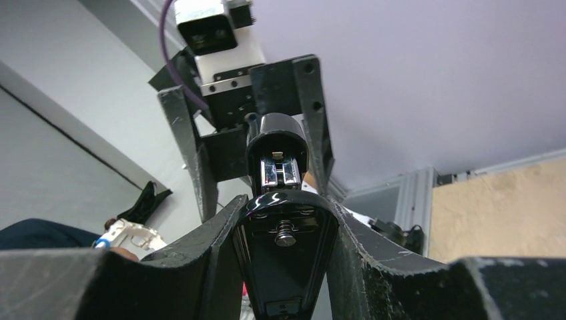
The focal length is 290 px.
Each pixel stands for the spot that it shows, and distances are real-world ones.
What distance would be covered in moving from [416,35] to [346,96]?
0.201 m

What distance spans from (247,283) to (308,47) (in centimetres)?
61.1

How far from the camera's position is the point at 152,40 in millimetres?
2955

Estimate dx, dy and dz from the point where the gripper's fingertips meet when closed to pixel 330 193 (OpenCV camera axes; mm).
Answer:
(135, 66, 769)

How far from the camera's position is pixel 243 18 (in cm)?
23.0

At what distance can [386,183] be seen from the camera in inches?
33.09

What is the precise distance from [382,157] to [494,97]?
0.293 meters

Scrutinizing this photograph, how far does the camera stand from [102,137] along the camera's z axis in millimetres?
2315

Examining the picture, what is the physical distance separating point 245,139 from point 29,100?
2.790 m

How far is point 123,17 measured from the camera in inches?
111.03

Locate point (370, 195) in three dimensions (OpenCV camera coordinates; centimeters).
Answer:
(24.0, 9.3, 85.4)

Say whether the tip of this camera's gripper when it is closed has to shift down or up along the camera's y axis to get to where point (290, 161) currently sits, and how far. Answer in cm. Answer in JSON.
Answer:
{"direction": "up", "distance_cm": 2.7}

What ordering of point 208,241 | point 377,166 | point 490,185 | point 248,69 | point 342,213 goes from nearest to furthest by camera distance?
point 208,241 < point 342,213 < point 248,69 < point 490,185 < point 377,166

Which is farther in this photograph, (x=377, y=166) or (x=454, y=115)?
(x=377, y=166)

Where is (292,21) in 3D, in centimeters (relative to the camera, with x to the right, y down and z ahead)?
(0.7, -30.3, 61.2)

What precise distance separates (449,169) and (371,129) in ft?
0.731

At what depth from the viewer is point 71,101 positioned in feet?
7.351

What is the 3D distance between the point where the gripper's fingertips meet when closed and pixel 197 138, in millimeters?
132

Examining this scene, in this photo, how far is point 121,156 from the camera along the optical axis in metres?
2.401

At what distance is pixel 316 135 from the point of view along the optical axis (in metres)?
0.235

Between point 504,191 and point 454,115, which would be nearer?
point 504,191

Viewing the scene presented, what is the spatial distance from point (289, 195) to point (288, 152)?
3.3 centimetres

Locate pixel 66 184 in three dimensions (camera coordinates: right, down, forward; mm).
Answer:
(-1699, 156, 2192)

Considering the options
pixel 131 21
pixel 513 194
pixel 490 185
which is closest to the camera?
pixel 513 194

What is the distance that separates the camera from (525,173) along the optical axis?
571 mm

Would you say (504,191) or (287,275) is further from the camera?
(504,191)

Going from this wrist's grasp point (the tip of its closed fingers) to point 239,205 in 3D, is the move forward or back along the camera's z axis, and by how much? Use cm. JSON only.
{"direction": "back", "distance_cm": 2.6}
